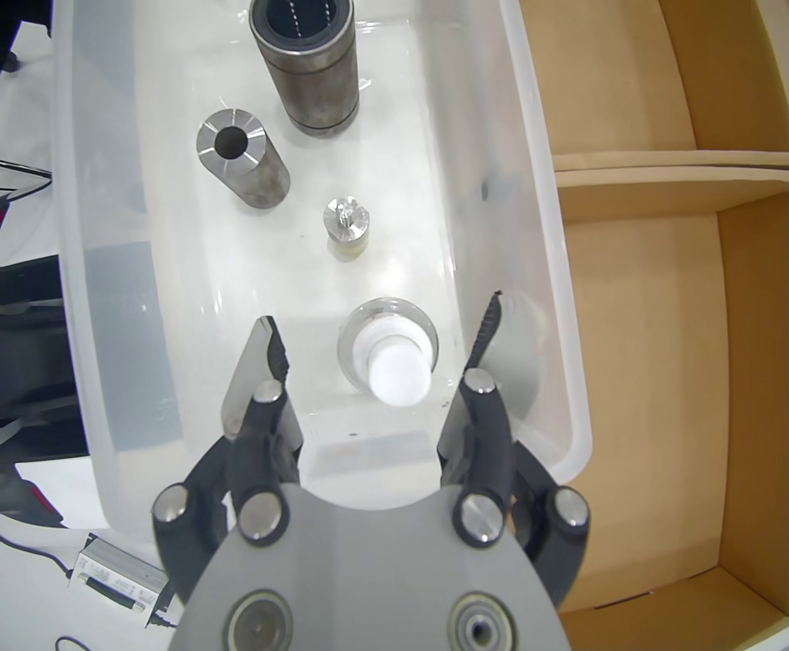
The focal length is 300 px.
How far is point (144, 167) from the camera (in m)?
0.199
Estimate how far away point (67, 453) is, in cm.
40.8
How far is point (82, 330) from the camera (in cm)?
10.4
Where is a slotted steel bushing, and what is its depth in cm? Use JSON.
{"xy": [244, 157], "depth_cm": 15.4}
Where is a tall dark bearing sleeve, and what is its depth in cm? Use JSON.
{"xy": [306, 69], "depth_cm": 14.3}
